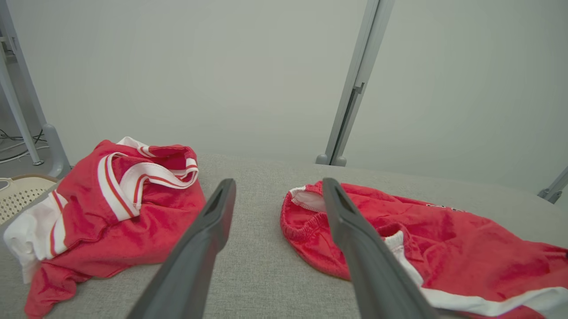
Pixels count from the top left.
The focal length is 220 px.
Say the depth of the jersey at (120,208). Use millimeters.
210 millimeters
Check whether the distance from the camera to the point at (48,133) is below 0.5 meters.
Nope
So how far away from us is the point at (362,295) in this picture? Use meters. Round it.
0.06 meters
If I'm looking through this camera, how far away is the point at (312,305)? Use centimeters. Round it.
21 centimeters
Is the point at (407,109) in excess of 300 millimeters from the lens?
Yep
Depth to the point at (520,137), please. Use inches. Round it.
30 inches
